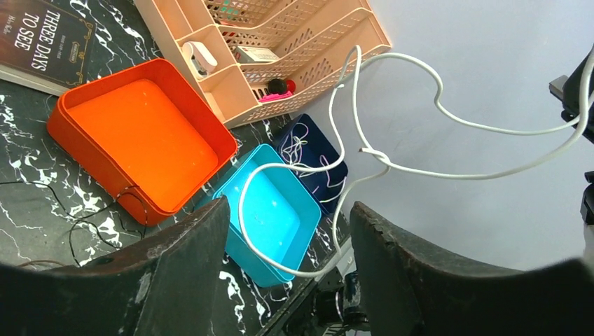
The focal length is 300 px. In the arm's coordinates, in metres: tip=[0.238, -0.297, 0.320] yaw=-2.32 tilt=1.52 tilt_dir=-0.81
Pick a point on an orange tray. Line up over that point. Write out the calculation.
Orange tray: at (134, 125)
Where the gripper would land: (83, 299)
Error right in the picture ≈ -0.018 m (measured in the arm's xy plane; from this camera angle, the point appears right of the landing spot)
Error up in the picture ≈ 0.234 m
Picture right, in the arm's axes = (cos(yaw), sin(yaw)) = (cos(-2.32), sin(-2.32)) = (-0.681, -0.732)
Picture up, in the arm's axes = (-sin(yaw), cos(yaw)) = (0.732, -0.681)
Move = error right * picture right + error up * picture up = -0.018 * (-0.681, -0.732) + 0.234 * (0.732, -0.681) = (0.184, -0.146) m
New position = tip + move = (0.238, -0.297) + (0.184, -0.146) = (0.422, -0.443) m
Length of the move = sqrt(0.184^2 + (-0.146)^2) = 0.235 m
Lined up to begin with (within 0.02 m)? 0.235 >= 0.02, so no
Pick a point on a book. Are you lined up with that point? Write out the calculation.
Book: at (46, 36)
Where the gripper would land: (83, 299)
Error right in the picture ≈ -0.156 m
Error up in the picture ≈ 0.295 m
Picture right, in the arm's axes = (cos(yaw), sin(yaw)) = (cos(-2.32), sin(-2.32)) = (-0.681, -0.732)
Picture up, in the arm's axes = (-sin(yaw), cos(yaw)) = (0.732, -0.681)
Move = error right * picture right + error up * picture up = -0.156 * (-0.681, -0.732) + 0.295 * (0.732, -0.681) = (0.322, -0.087) m
New position = tip + move = (0.238, -0.297) + (0.322, -0.087) = (0.560, -0.384) m
Length of the move = sqrt(0.322^2 + (-0.087)^2) = 0.334 m
Lined up (within 0.02 m)? 0.334 >= 0.02, so no
